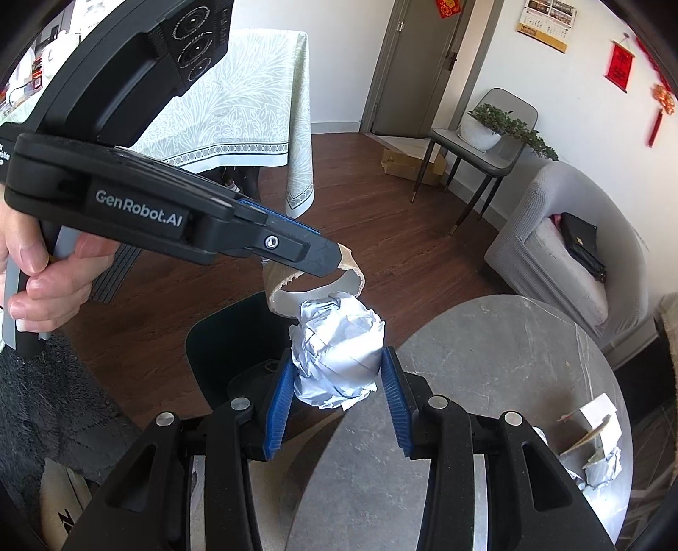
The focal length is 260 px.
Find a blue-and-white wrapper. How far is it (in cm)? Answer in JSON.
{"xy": [337, 337], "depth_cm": 11.3}
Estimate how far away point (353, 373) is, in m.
0.110
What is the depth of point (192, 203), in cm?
5.7
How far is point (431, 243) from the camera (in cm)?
113.2
